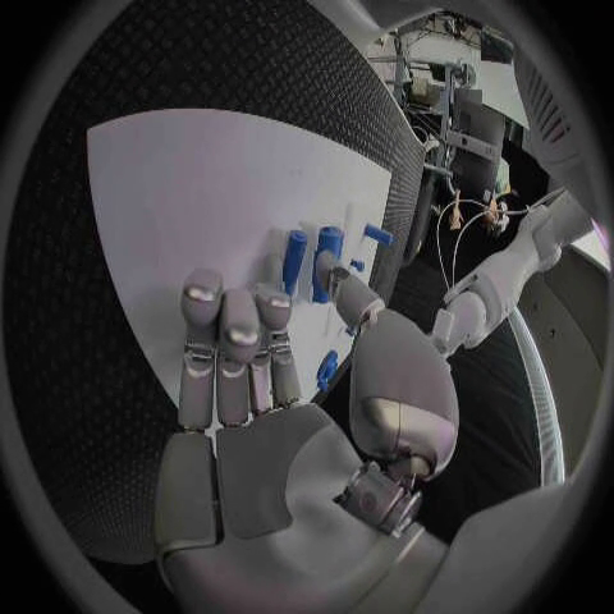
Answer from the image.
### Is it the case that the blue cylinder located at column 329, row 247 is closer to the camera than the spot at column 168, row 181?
Nope.

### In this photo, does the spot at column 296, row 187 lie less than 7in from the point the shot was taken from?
Yep.

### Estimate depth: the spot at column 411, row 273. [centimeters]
182.7cm.

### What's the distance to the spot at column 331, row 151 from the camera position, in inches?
5.6in.

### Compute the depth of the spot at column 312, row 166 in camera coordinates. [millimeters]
134mm.

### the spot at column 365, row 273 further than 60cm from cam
Nope.

